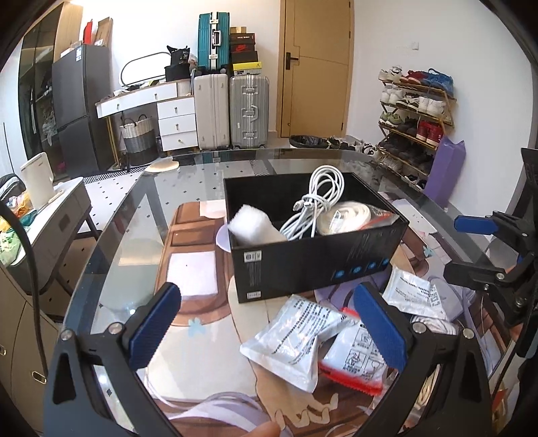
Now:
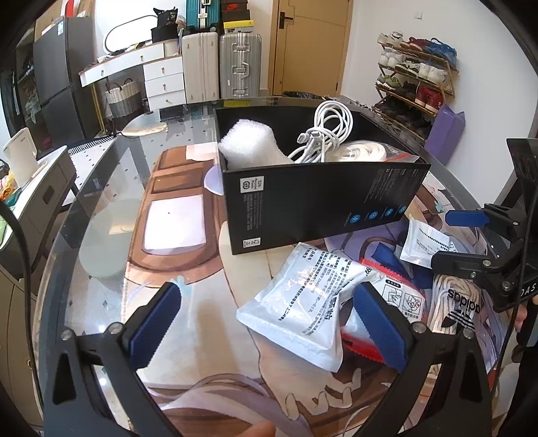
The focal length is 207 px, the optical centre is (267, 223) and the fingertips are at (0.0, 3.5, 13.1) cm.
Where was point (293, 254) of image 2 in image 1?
[287, 304]
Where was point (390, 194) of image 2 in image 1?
[371, 252]
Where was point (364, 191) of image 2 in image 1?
[345, 253]
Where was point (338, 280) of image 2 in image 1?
[320, 325]
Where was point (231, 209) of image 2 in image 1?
[237, 271]
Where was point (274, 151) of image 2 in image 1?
[269, 230]
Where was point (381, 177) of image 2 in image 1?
[360, 241]
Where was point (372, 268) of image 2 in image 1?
[348, 316]
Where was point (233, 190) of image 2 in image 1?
[239, 260]
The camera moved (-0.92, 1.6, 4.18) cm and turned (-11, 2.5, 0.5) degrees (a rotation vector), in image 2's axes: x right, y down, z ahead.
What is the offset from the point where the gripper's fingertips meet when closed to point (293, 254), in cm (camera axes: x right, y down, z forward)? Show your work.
Same point in image 1: (287, 304)
Lens distortion: small
Corrected for the turn = (287, 304) rotated by (11, -2.5, -0.5) degrees = (278, 261)
Parallax in x = 278 − 293 = -15 px
Pixels from centre = 278 − 267 = 11 px
Depth = (focal length × move right − pixels from centre × move ahead) ÷ parallax = (207 × (-0.92) − 11 × 4.18) ÷ (-15) = (-190.44 − 45.98) ÷ (-15) = -236.42 ÷ (-15) = 15.8 cm
Right of the camera = (x − centre x) × depth ÷ focal length = (293 − 267) × 15.8 ÷ 207 = 2.0 cm
Down from the camera = (y − centre y) × depth ÷ focal length = (254 − 223) × 15.8 ÷ 207 = 2.4 cm
From the fingertips = (right, down, depth) − fingertips = (2.0, 2.4, 15.8) − (0.0, 3.5, 13.1) = (2.0, -1.1, 2.7) cm
Would the fingertips close on that exact spot? no
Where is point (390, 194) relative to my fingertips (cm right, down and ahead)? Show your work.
Same point in image 1: (371, 252)
Lens distortion: too large to triangulate
Estimated depth ≈ 15.1 cm
Right of the camera ≈ 10.4 cm
Down from the camera ≈ -2.5 cm
From the fingertips = (right, down, depth) − fingertips = (10.4, -2.5, 15.1) − (0.0, 3.5, 13.1) = (10.4, -6.0, 2.0) cm
Would the fingertips close on that exact spot? no
